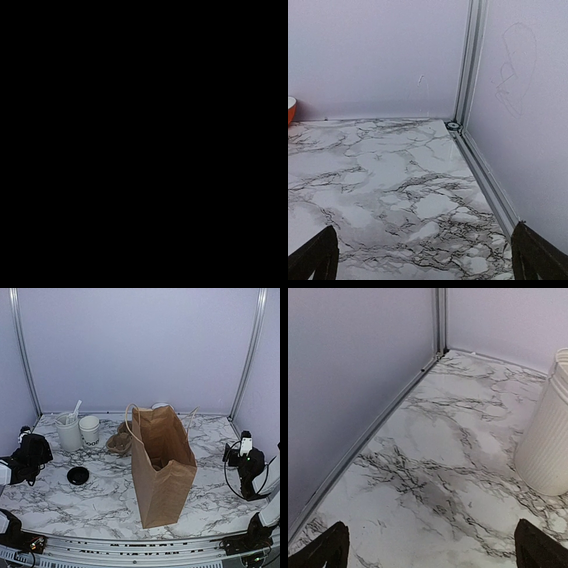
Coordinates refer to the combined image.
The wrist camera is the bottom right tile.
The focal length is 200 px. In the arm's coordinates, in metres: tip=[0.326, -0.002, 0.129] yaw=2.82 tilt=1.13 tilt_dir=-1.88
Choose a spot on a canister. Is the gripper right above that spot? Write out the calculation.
Canister: pixel (566, 434)
Where the gripper would land: (433, 553)
Gap right in the picture: about 0.126 m
Gap up in the picture: about 0.077 m
Picture right, in the arm's axes = (cos(yaw), sin(yaw)) = (cos(2.82), sin(2.82)) = (-0.949, 0.316)
Picture up, in the arm's axes = (-sin(yaw), cos(yaw)) = (-0.316, -0.949)
Move = gap right * picture right + gap up * picture up = 0.126 * (-0.949, 0.316) + 0.077 * (-0.316, -0.949) = (-0.144, -0.033) m
New position = tip + move = (0.326, -0.002) + (-0.144, -0.033) = (0.182, -0.035) m
Length of the move = sqrt((-0.144)^2 + (-0.033)^2) = 0.148 m
Lined up (within 0.02 m)? 0.148 >= 0.02, so no
